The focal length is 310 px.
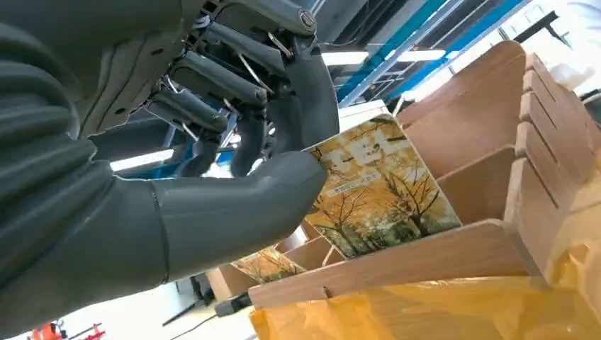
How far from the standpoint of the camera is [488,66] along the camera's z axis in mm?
199

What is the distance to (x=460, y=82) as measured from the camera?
0.698 feet

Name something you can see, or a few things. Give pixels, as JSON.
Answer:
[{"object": "box", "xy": [496, 184]}, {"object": "card", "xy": [375, 187]}]
